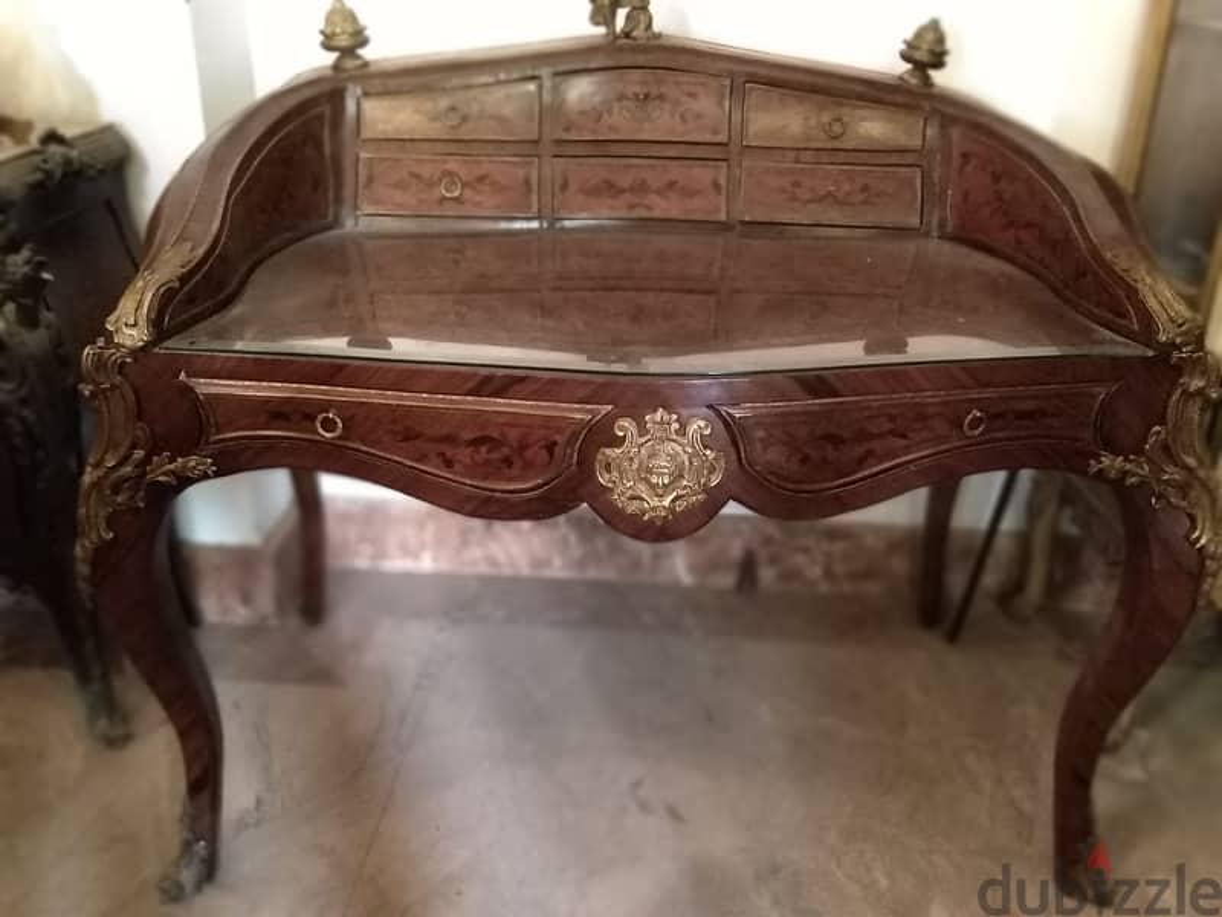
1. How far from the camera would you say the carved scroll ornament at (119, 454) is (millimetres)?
~2014 mm
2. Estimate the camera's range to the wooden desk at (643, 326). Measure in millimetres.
~2051 mm
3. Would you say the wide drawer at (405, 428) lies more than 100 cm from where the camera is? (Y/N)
Y
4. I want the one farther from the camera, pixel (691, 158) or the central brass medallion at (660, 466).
pixel (691, 158)
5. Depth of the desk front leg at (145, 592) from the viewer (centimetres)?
~214.5 cm
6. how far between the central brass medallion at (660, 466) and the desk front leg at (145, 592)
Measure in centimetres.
~67.0 cm
